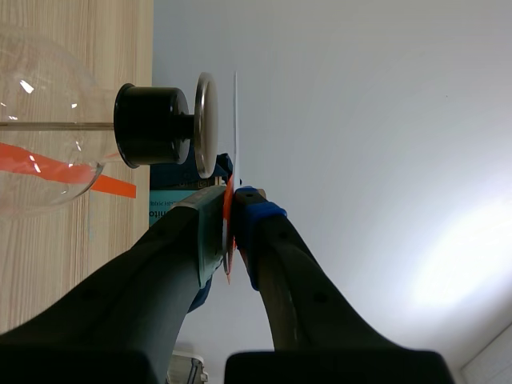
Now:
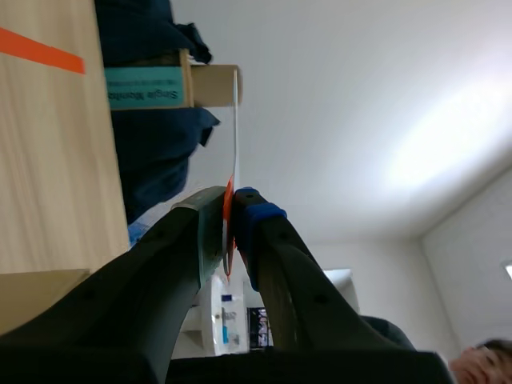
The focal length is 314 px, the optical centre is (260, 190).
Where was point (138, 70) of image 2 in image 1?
[177, 192]
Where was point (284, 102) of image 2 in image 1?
[304, 219]
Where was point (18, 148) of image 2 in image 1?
[76, 262]
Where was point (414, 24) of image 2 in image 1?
[422, 154]
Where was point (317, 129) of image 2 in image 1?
[337, 245]
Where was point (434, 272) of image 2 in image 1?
out of view
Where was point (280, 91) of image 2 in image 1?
[301, 209]
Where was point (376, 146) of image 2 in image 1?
[398, 264]
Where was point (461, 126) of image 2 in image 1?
[483, 245]
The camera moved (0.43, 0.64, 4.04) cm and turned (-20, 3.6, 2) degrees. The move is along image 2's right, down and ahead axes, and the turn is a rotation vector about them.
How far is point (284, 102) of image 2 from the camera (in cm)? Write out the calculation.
In image 1: (304, 219)
Lens distortion: small
With the camera's turn undone = (304, 219) rotated by (20, -3.6, -2) degrees = (284, 106)
Parallax in y = 106 − 102 = 4 px, too small to triangulate
Estimated depth ≈ 120.1 cm
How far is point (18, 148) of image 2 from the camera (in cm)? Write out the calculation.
In image 1: (76, 262)
Lens distortion: small
With the camera's turn undone = (76, 262) rotated by (20, -3.6, -2) degrees = (54, 158)
Parallax in x = 54 − 18 = 36 px
Pixels from centre = 54 − 260 = -206 px
Depth = (focal length × move right − pixels from centre × move ahead) ÷ parallax = (314 × 0.43 − (-206) × 4.04) ÷ 36 = (135.02 − (-832.24)) ÷ 36 = 967.26 ÷ 36 = 26.9 cm
